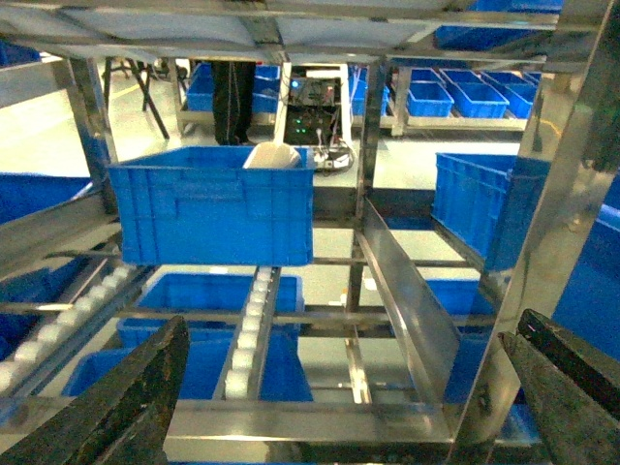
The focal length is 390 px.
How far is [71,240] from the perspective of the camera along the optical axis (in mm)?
828

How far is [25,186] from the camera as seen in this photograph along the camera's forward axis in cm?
104.2

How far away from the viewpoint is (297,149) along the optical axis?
0.977 metres

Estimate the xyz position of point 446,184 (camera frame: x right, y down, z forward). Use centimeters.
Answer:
(30.0, -13.6, 94.2)

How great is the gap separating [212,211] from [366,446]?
1.362ft

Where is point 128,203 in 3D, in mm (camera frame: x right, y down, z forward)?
(-302, -58, 612)

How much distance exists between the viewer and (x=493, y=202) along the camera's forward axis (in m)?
0.719

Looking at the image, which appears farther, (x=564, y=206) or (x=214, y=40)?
(x=214, y=40)

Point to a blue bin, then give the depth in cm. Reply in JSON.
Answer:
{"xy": [213, 205], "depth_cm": 61.4}

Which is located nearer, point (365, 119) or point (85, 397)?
point (85, 397)

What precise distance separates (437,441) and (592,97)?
0.943 ft

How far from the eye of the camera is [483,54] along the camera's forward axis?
739mm

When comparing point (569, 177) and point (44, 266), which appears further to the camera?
point (44, 266)

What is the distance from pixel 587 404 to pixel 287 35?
0.621m

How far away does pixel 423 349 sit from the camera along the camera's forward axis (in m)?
0.479

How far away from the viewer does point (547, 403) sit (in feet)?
0.292

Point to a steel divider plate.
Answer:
(406, 291)

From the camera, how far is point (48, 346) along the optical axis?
443mm

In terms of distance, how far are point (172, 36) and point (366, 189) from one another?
22.87 inches
